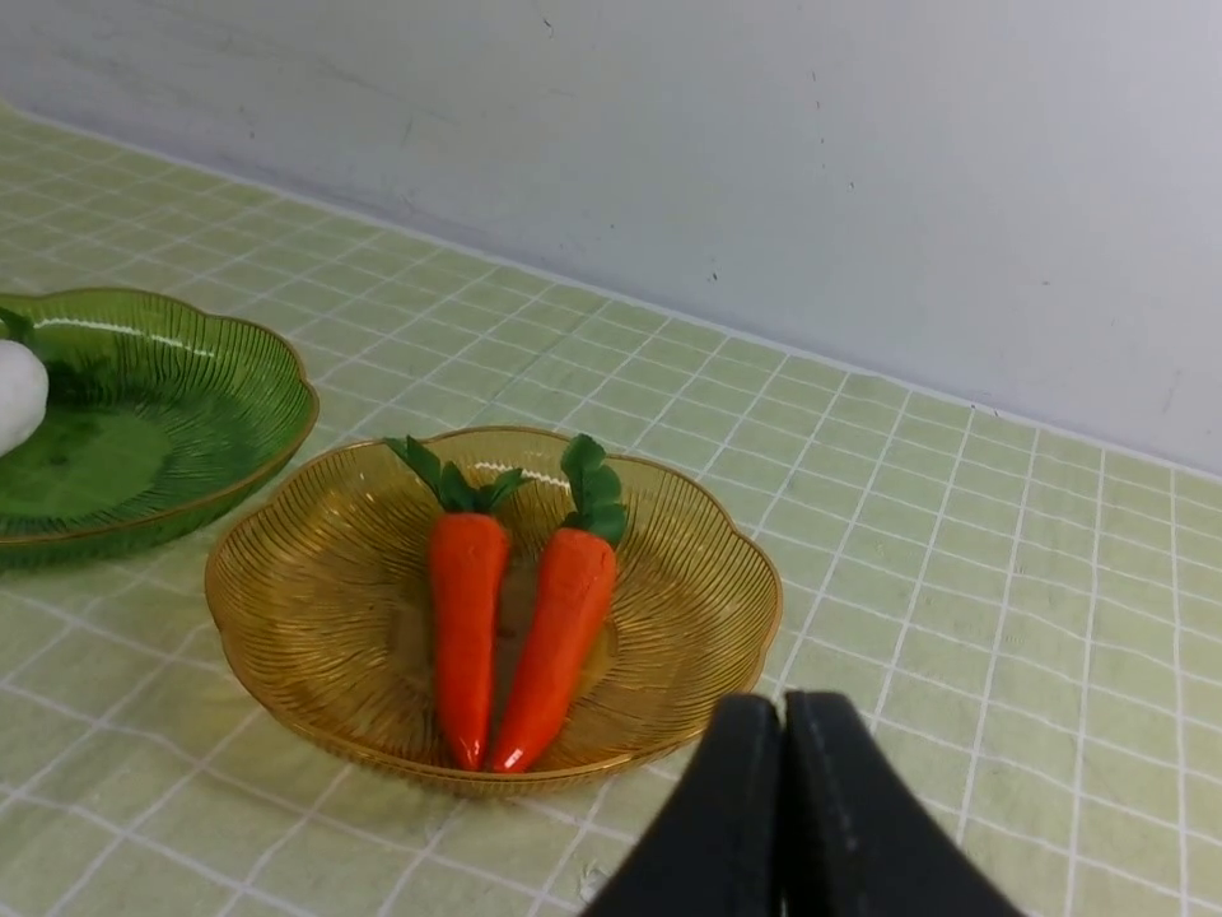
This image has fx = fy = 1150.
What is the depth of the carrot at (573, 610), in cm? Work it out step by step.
Physical span ≈ 3.3 cm
Opposite edges: (535, 602), (604, 618)
Span in pixels = √((604 − 535)² + (618 − 602)²) = 71 px
Depth = focal length × physical span ÷ span in pixels = 1150 × 3.3 ÷ 71 = 53.5 cm
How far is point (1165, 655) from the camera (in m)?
0.645
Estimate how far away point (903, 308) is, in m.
0.854
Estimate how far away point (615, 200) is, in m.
0.880
